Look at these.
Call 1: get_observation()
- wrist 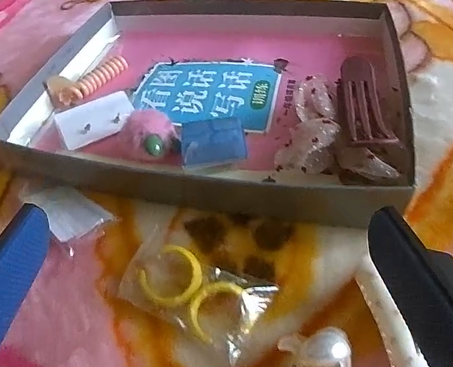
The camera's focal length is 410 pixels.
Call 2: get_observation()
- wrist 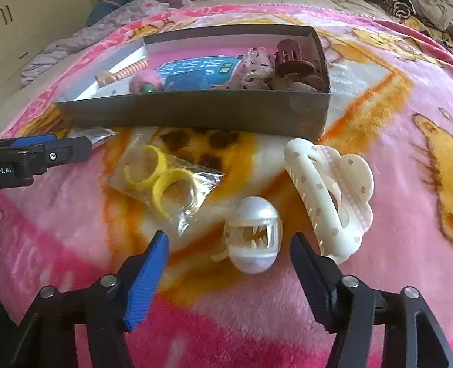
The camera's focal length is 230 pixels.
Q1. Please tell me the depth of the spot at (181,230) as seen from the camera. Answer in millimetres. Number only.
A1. 145

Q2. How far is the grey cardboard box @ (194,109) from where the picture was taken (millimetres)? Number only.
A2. 174

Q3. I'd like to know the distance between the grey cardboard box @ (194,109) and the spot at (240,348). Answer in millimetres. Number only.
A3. 168

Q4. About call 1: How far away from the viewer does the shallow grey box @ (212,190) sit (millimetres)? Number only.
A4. 240

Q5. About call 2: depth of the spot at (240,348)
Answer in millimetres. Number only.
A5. 95

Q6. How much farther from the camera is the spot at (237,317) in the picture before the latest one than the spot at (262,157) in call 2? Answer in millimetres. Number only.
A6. 56

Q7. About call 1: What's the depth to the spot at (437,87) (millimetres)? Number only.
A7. 308

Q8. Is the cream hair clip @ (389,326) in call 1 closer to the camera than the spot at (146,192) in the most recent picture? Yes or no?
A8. no

